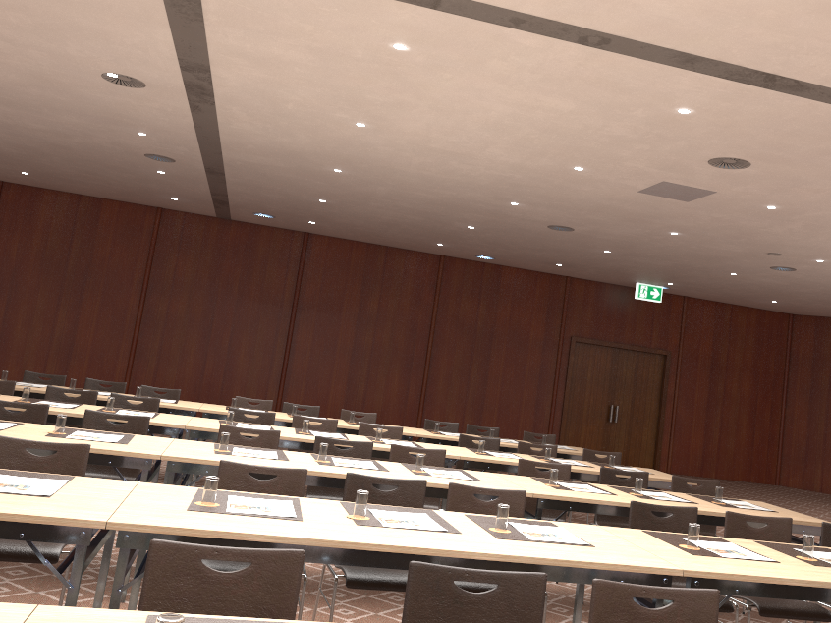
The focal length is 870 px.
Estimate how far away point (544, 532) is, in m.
4.069
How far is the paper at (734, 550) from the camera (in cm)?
430.0
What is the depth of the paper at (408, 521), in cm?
392.3
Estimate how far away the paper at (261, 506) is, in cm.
377.6
